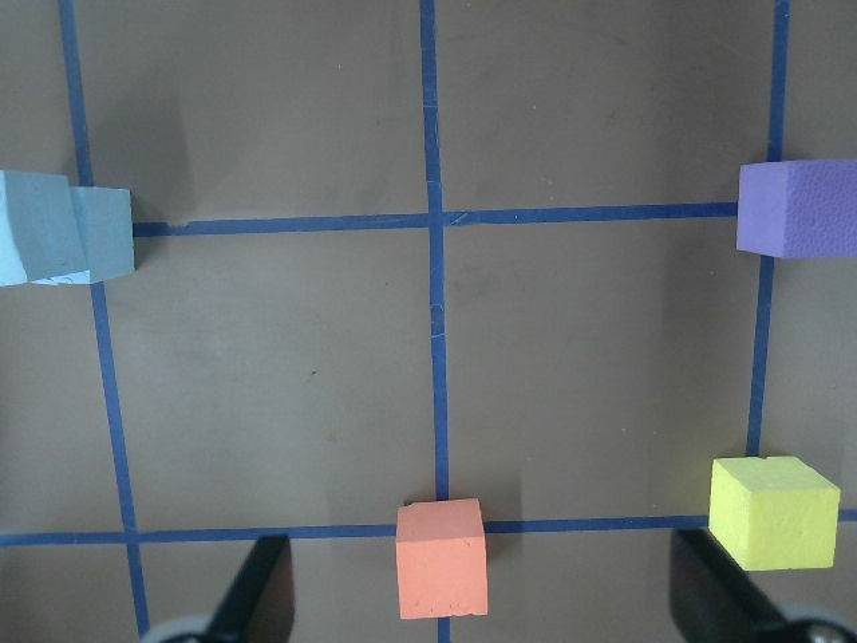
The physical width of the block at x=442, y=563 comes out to 6.0 cm.
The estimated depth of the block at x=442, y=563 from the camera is 42.6 cm.
